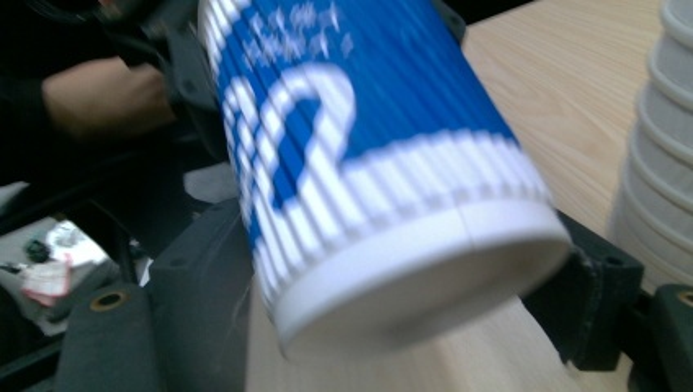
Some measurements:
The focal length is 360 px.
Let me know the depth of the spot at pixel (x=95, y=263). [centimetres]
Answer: 143.1 cm
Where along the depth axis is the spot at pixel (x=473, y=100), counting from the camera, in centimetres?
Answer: 7.0 cm
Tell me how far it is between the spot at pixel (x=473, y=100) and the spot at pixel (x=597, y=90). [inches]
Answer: 10.9 in
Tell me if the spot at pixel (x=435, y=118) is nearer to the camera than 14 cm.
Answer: Yes
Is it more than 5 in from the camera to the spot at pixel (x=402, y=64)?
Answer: No
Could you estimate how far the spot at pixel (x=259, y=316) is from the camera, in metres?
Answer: 0.214 m
